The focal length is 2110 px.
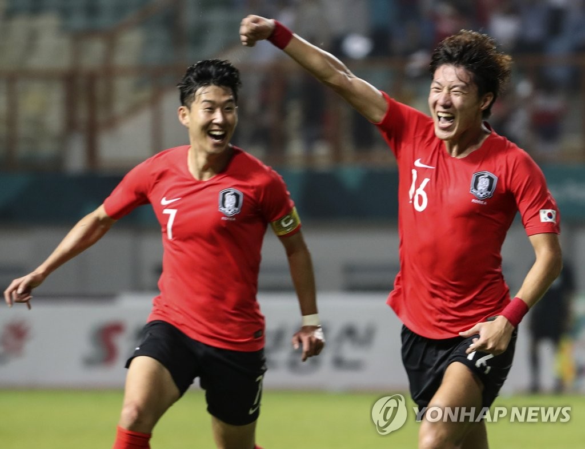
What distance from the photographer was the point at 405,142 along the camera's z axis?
10.6 meters

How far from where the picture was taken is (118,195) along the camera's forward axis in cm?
1127

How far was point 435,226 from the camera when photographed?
10.1 metres

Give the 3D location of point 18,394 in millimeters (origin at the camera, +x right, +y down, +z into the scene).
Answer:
(-3537, 2198, 27266)

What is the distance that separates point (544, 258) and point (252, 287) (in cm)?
195

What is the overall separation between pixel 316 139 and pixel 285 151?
0.50 meters

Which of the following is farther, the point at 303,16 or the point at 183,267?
the point at 303,16

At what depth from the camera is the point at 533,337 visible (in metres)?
27.8

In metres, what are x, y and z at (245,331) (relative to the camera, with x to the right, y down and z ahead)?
(-0.24, 0.55, 10.86)

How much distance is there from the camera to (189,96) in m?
11.0

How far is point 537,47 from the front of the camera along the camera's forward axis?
106 feet

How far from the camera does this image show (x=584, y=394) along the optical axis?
2750 centimetres

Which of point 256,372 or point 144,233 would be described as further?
point 144,233

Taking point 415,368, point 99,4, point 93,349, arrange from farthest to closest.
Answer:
1. point 99,4
2. point 93,349
3. point 415,368

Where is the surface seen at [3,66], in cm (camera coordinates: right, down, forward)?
(-475, -259, 3475)

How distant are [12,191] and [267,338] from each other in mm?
5948

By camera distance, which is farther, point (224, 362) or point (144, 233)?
point (144, 233)

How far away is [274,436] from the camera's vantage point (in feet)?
64.6

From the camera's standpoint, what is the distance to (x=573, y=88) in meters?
31.2

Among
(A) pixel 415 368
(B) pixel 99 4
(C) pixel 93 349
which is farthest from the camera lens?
(B) pixel 99 4

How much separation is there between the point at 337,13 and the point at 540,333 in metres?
6.64

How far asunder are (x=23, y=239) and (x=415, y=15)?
706cm

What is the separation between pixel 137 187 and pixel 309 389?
1729 centimetres
